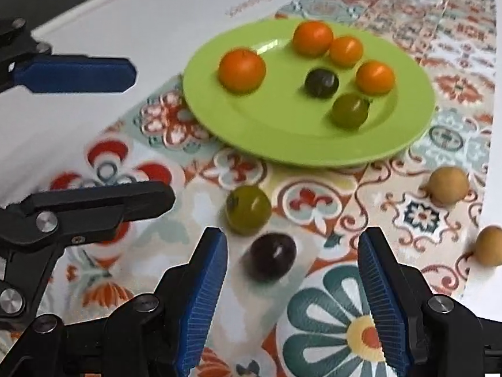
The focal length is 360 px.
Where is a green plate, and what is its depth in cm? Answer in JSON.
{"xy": [279, 124], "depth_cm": 27.6}
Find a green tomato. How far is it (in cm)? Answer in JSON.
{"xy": [247, 207], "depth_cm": 19.7}
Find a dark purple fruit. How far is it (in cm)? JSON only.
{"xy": [273, 253], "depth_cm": 17.8}
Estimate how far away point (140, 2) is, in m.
0.472
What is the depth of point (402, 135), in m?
0.253
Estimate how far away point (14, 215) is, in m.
0.083
